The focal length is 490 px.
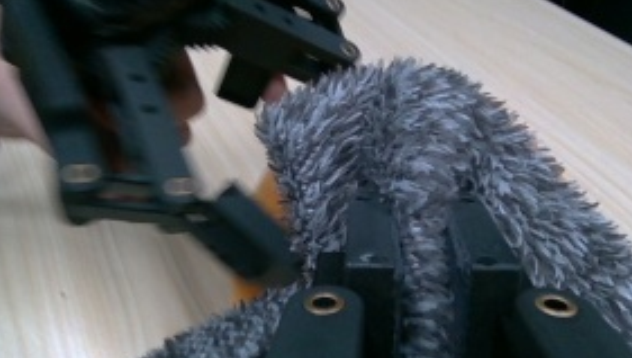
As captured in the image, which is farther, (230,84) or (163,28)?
(230,84)

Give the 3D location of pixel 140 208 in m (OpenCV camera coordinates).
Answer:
(-0.043, 0.007, 0.127)

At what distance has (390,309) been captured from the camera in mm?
74

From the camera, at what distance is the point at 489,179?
0.106 metres

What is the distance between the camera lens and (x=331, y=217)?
0.105 m

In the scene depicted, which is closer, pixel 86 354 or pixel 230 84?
pixel 230 84

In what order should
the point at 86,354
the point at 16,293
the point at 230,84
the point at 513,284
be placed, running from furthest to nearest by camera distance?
1. the point at 16,293
2. the point at 86,354
3. the point at 230,84
4. the point at 513,284

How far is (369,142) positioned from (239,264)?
0.050 meters

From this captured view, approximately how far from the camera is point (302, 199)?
10.9 centimetres

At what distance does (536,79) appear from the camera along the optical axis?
1.425ft

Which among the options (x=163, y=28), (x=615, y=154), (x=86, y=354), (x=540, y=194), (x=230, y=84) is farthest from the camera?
(x=615, y=154)

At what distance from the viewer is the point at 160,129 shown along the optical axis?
0.439 feet

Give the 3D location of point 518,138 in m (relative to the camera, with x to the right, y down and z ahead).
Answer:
(0.052, -0.010, 0.120)

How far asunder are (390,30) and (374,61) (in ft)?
0.235

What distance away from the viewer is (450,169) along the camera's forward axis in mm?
101

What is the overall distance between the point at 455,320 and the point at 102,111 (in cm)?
11.2

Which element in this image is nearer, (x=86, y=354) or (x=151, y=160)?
(x=151, y=160)

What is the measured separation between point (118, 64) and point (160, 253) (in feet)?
0.479

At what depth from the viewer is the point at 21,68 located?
0.134 metres

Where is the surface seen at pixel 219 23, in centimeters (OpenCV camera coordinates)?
(-3.1, -5.0, 16.2)

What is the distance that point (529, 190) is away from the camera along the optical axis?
105mm

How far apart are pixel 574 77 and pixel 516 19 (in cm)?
12.7
